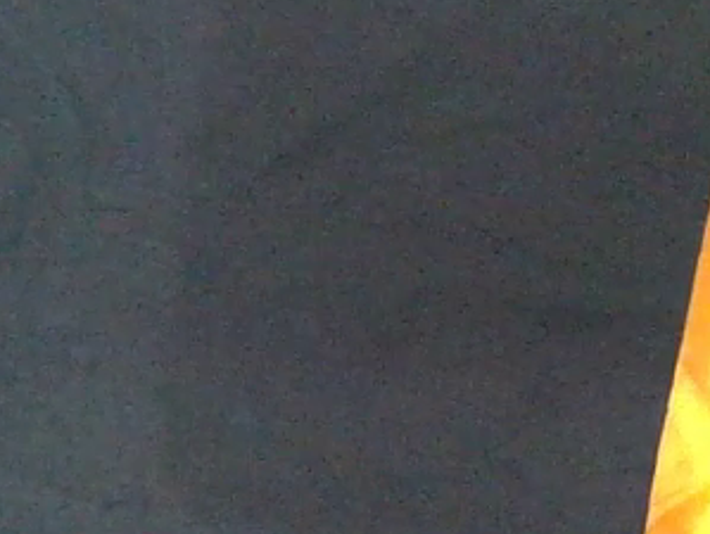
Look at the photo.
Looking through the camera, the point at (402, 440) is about 12 cm away.
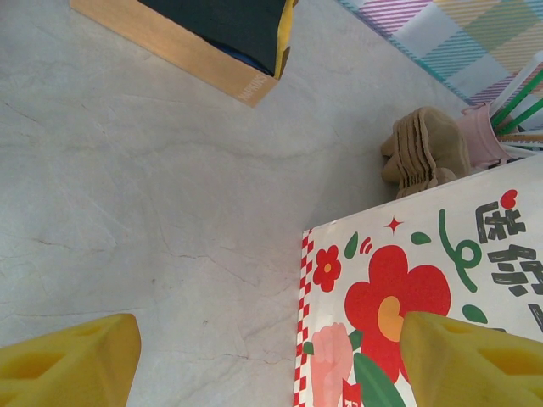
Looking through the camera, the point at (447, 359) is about 7 cm away.
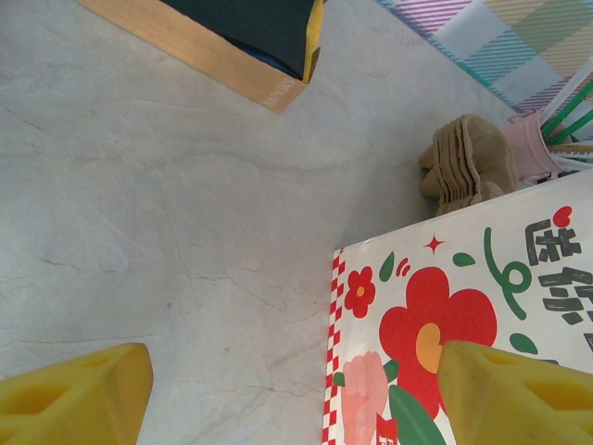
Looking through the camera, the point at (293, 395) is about 32 cm away.
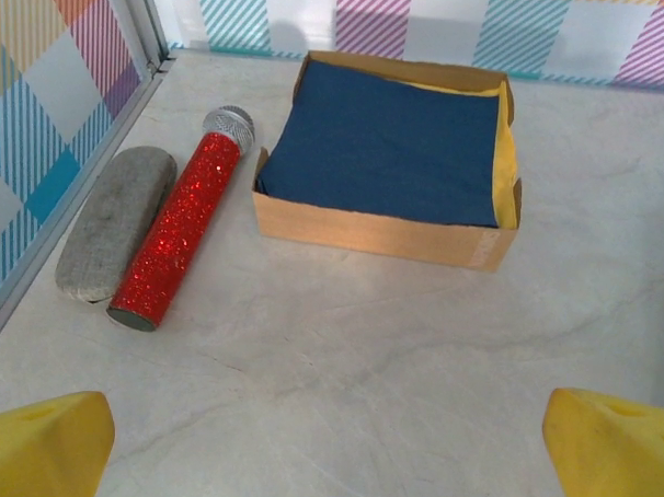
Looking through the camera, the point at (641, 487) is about 7 cm away.
